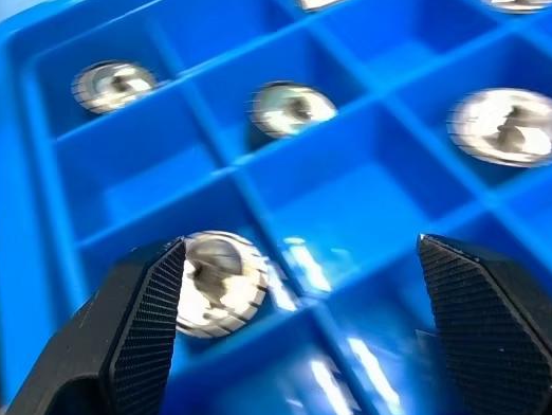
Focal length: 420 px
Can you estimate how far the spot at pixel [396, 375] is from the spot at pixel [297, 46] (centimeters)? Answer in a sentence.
Measured in 3D, the distance from the spot at pixel [297, 46] to the spot at pixel [396, 375] is 13cm.
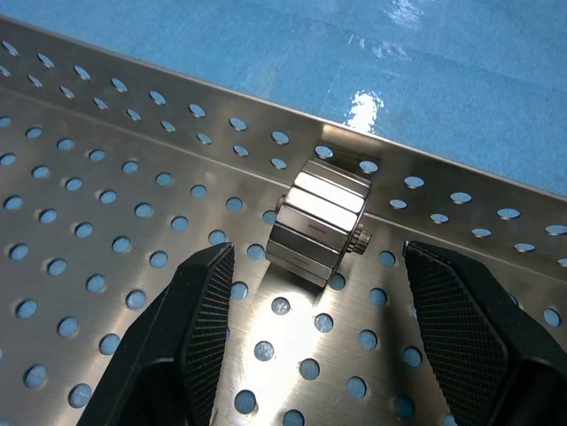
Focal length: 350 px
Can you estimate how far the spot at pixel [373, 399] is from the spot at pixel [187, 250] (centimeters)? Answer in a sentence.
Measured in 3D, the distance from the spot at pixel [187, 250] to the spot at pixel [373, 399] is 8cm.
